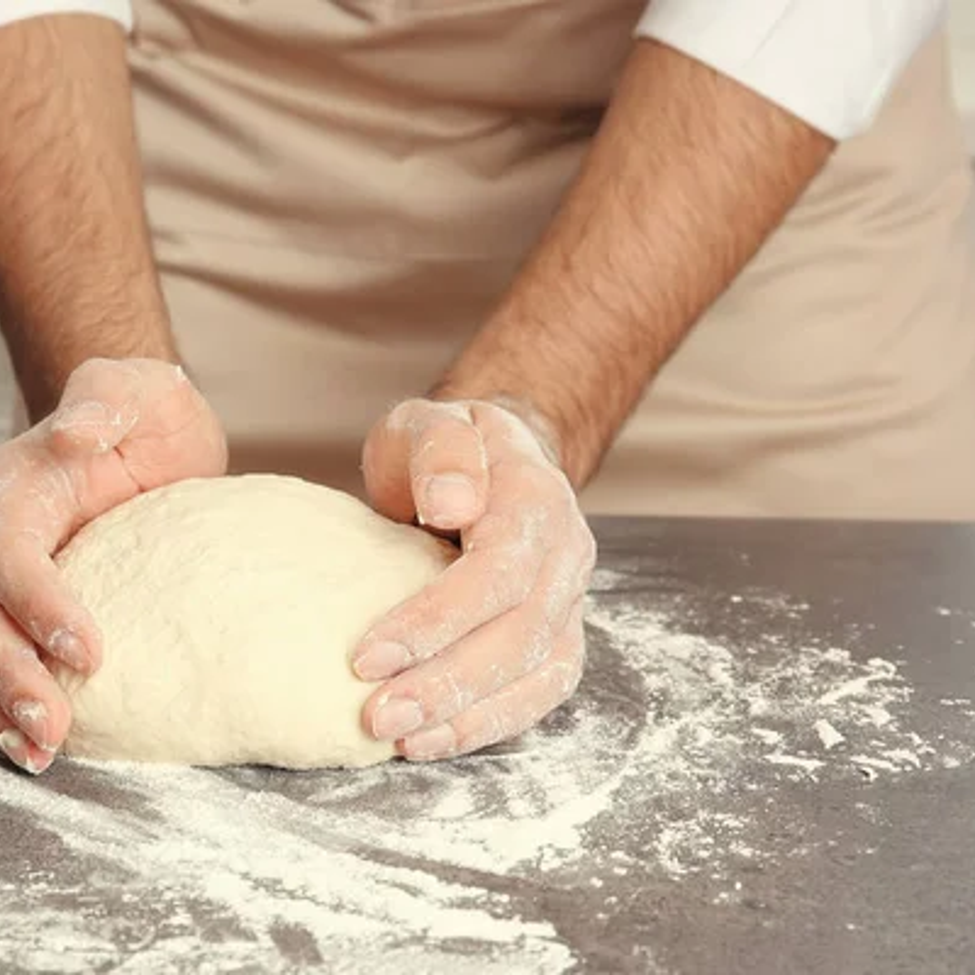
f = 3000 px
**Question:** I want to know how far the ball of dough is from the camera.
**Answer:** 136 centimetres

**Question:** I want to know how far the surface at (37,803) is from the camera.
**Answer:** 129 centimetres

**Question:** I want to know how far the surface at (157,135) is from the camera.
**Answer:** 194 centimetres

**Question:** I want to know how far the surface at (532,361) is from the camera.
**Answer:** 161 centimetres

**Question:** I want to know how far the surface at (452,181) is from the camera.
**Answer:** 188 centimetres

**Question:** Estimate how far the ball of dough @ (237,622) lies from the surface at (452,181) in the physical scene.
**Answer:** 59 centimetres

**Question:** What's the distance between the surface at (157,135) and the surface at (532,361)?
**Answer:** 43 centimetres

